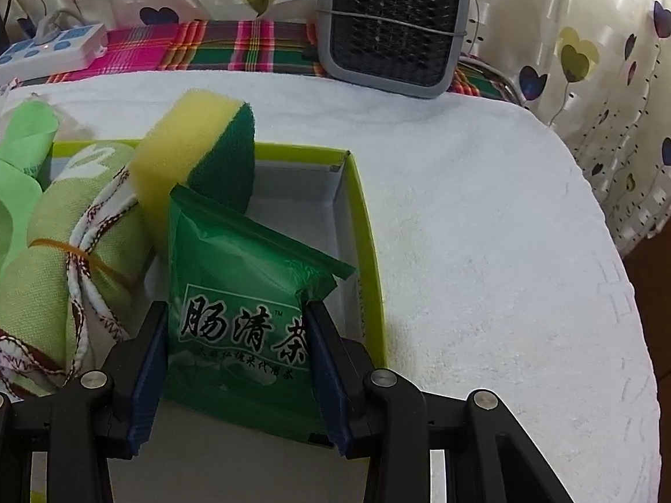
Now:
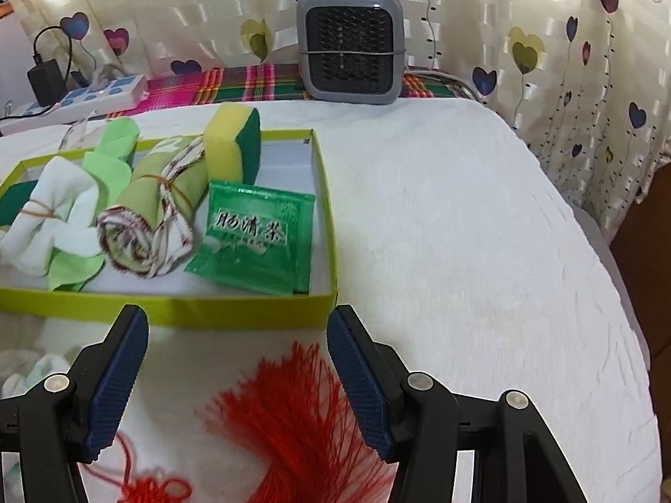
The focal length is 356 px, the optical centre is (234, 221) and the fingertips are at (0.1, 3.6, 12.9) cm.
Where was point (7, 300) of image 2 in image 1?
out of view
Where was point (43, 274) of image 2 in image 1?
out of view
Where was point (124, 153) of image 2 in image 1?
[34, 162]
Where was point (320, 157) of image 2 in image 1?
[360, 201]
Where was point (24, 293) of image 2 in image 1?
out of view
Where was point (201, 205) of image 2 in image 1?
[147, 276]
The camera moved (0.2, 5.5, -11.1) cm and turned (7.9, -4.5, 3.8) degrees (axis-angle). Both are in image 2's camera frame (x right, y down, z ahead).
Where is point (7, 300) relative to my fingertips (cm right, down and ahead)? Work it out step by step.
Same point in image 1: out of view, so can't triangulate
Depth by eye ≈ 19.5 cm
Right of the camera ≈ -14.8 cm
Down from the camera ≈ 5.1 cm
Offset = (right, down, depth) - fingertips = (-14.8, 5.1, 19.5) - (0.1, 3.6, 12.9) = (-14.9, 1.5, 6.6) cm
If I closed now, would that point be between the fingertips? no
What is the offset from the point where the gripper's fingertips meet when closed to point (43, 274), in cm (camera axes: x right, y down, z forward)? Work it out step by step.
Same point in image 1: out of view, so can't triangulate
Depth by eye ≈ 22.3 cm
Right of the camera ≈ -13.5 cm
Down from the camera ≈ 3.7 cm
Offset = (right, down, depth) - fingertips = (-13.5, 3.7, 22.3) - (0.1, 3.6, 12.9) = (-13.6, 0.1, 9.4) cm
If I closed now, would that point be between the fingertips? no
